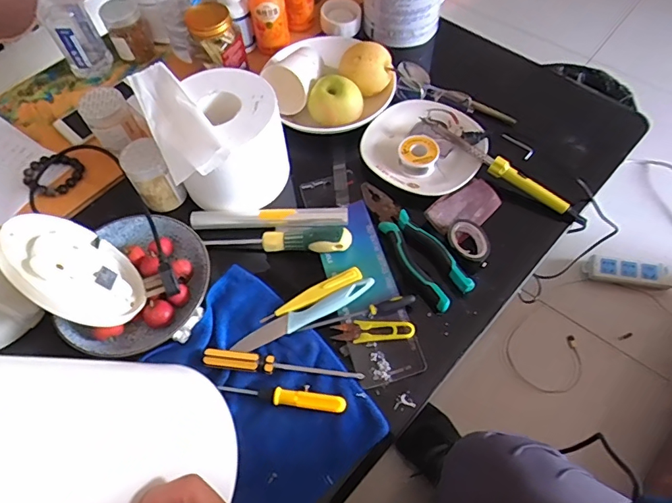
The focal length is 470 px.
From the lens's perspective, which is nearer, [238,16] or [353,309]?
[353,309]

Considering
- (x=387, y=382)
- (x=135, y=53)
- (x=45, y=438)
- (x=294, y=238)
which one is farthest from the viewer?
(x=135, y=53)

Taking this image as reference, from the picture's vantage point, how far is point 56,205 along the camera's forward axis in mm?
621

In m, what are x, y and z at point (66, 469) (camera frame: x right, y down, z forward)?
(-0.138, 0.112, 0.242)

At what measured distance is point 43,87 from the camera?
2.407 ft

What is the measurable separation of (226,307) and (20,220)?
0.23 meters

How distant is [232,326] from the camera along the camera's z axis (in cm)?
53.8

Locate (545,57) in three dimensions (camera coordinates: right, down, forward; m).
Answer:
(0.646, -0.599, 1.460)

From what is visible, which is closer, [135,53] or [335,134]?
[335,134]

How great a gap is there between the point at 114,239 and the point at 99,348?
0.14 meters

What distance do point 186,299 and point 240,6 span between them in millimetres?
440

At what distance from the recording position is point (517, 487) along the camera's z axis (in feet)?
1.23

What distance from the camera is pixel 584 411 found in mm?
897

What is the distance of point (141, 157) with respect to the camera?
1.862ft

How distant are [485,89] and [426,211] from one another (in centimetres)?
29.4

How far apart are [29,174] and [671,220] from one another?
1.24 meters

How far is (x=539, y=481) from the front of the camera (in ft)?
1.22

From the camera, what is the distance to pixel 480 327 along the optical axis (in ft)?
1.76

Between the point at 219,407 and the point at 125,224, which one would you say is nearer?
the point at 219,407

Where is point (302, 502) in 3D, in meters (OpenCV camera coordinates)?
(-0.032, 0.239, 0.451)

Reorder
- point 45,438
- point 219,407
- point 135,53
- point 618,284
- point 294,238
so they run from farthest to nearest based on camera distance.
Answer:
point 618,284, point 135,53, point 294,238, point 219,407, point 45,438

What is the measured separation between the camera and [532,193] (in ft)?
1.99

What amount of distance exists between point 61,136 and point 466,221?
1.912 ft
